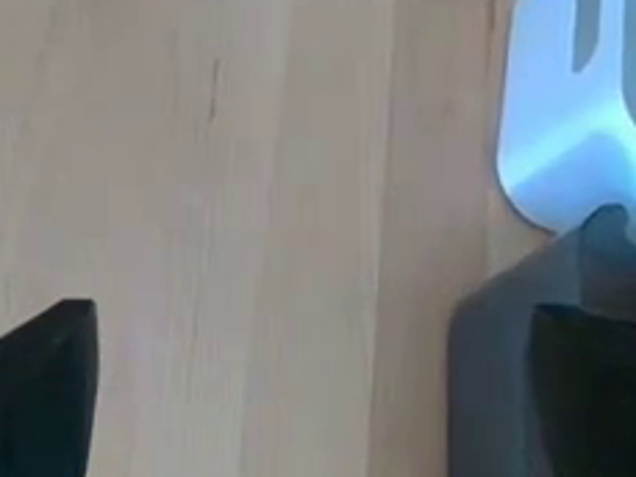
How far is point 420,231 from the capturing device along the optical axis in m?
0.36

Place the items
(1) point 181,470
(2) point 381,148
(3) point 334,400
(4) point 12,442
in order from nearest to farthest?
(4) point 12,442, (1) point 181,470, (3) point 334,400, (2) point 381,148

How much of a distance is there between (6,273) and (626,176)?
0.22m

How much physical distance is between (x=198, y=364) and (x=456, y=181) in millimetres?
137

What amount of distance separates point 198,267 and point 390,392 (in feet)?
0.27

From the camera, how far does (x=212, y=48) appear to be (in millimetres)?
344

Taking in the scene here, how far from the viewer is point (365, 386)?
32.9 cm

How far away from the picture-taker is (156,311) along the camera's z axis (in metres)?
0.30

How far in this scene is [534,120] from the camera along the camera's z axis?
367mm

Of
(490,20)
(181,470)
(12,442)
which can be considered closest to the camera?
(12,442)

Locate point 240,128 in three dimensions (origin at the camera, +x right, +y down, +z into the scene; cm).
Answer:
(-3.0, -4.2, 33.9)

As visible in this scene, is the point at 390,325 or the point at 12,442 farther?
the point at 390,325

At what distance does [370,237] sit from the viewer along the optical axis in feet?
1.15

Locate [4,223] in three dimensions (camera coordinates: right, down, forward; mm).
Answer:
(-103, -5, 289)

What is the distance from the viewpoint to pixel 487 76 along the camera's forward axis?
0.40 m

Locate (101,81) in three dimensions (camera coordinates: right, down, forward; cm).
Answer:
(-7.9, -5.7, 31.9)

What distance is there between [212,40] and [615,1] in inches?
5.92

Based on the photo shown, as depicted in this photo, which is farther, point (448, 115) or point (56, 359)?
point (448, 115)

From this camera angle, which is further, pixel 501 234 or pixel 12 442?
pixel 501 234

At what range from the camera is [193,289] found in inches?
12.26

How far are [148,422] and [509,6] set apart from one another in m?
0.26

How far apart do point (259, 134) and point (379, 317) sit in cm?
8.2

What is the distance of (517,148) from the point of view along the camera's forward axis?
0.37 m
